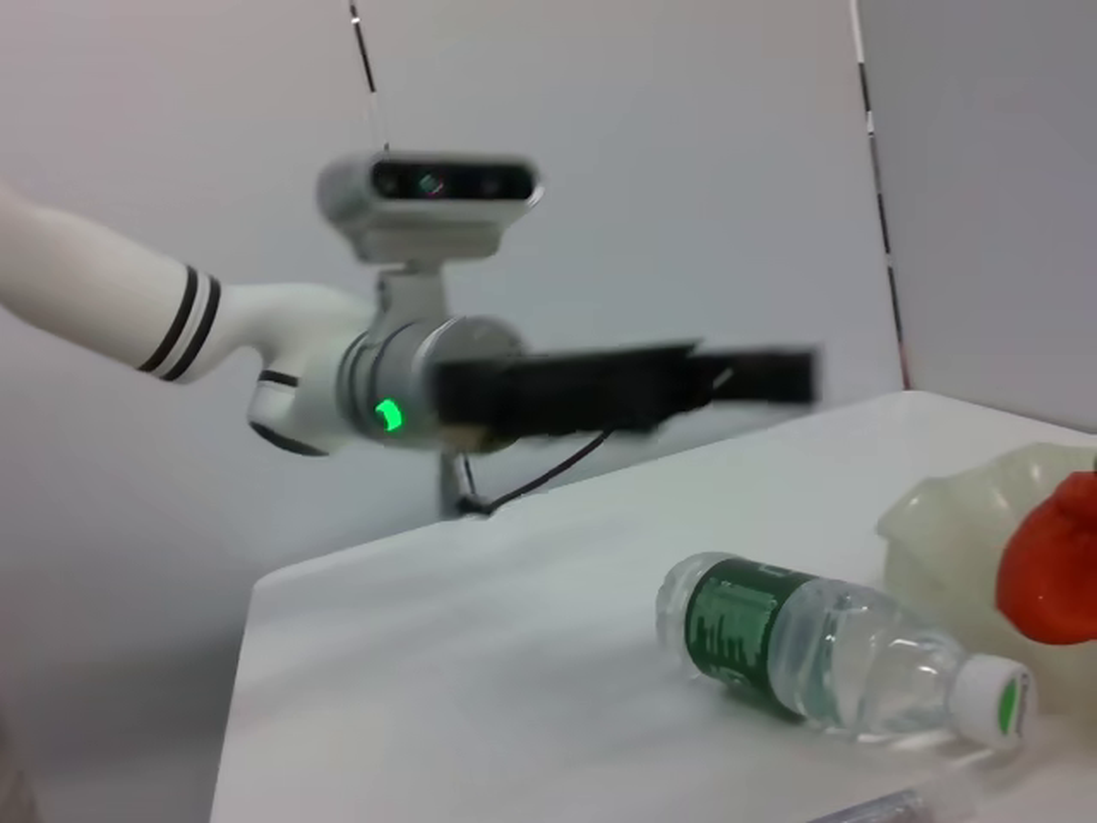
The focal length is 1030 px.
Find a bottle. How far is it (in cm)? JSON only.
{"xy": [823, 652], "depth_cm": 42.8}
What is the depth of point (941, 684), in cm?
40.2
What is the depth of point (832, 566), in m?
0.616
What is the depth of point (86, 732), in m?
0.859
